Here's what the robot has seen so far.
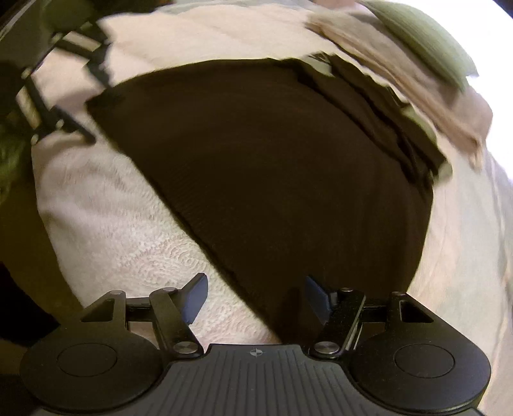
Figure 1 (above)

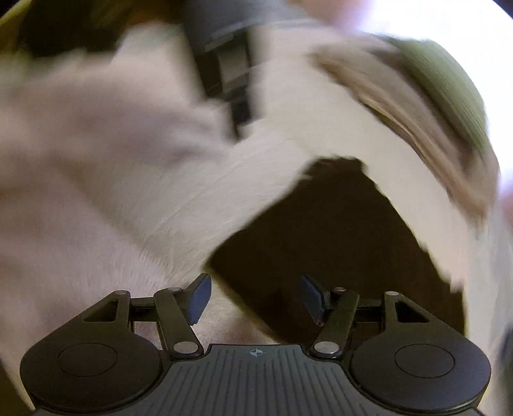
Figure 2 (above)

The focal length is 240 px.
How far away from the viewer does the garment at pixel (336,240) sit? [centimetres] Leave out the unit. 25
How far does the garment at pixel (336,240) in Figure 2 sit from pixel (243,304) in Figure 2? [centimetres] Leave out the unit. 13
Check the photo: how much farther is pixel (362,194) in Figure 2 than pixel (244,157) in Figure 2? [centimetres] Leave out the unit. 5
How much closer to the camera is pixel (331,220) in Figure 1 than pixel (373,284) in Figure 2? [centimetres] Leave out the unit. 5
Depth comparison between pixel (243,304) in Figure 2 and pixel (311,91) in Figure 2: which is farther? pixel (311,91) in Figure 2
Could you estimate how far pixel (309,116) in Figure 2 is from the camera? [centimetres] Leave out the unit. 36
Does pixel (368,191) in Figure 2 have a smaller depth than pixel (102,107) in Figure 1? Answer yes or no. No.
